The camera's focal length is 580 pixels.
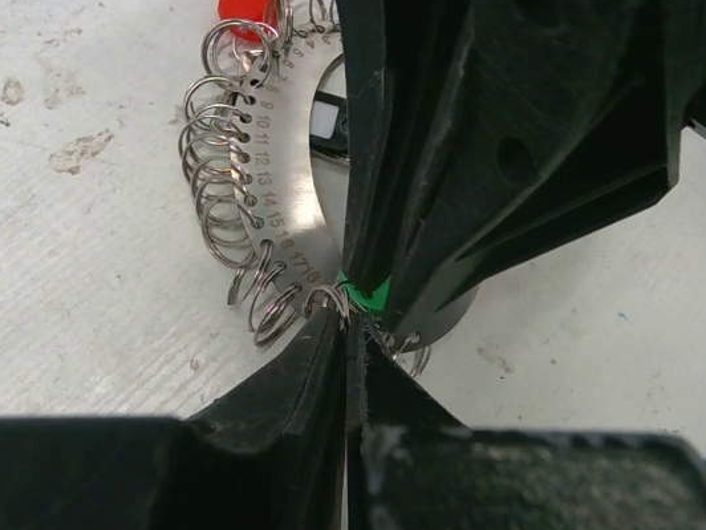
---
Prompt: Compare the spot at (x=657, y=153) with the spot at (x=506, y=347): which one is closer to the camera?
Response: The spot at (x=657, y=153)

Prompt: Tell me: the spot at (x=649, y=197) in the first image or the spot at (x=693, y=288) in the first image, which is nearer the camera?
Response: The spot at (x=649, y=197) in the first image

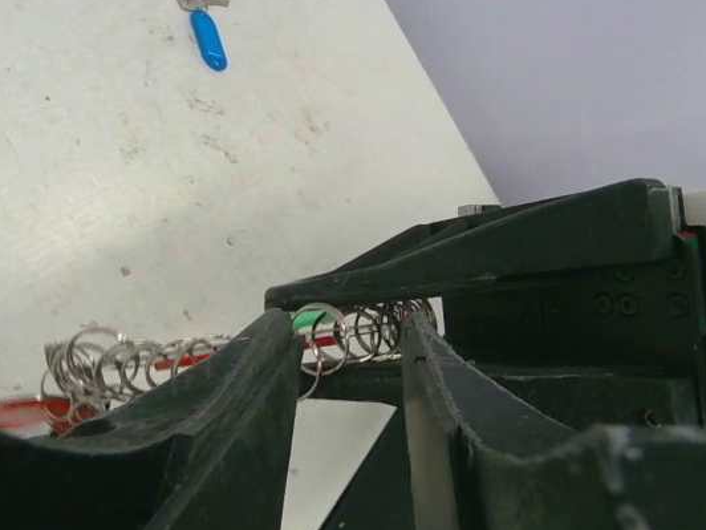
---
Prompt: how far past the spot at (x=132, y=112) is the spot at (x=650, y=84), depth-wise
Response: Approx. 10.2 in

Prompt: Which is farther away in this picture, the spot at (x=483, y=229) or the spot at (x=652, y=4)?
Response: The spot at (x=652, y=4)

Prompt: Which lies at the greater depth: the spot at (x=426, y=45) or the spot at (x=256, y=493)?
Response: The spot at (x=426, y=45)

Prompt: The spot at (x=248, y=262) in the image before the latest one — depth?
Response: Approx. 7.4 in

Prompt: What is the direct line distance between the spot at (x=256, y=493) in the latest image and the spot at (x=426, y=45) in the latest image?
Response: Approx. 27.3 in

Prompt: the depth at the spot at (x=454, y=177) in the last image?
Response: Approx. 25.5 in

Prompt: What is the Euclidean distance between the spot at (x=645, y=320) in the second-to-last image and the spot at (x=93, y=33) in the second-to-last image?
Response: Approx. 8.9 in

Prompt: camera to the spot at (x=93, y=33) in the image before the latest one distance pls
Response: Approx. 8.1 in

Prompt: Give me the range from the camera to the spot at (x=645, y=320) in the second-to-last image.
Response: Approx. 8.2 in

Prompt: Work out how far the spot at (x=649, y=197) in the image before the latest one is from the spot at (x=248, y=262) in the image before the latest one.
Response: Approx. 4.7 in

